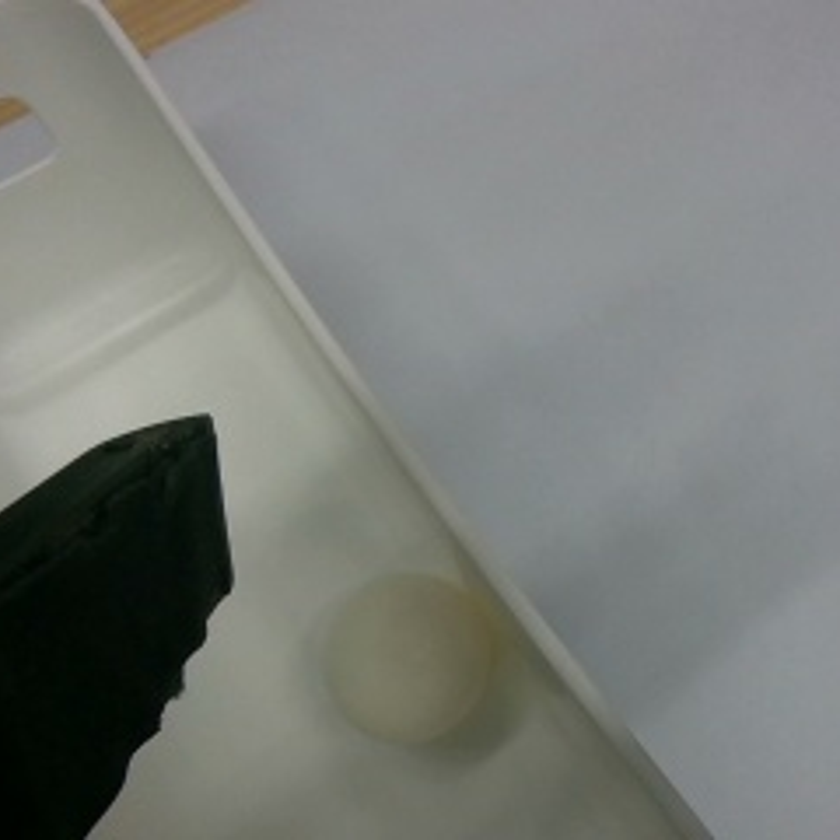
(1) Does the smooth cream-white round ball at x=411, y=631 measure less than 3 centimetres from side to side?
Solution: No
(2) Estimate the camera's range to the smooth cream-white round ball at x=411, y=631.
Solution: 20.7 centimetres
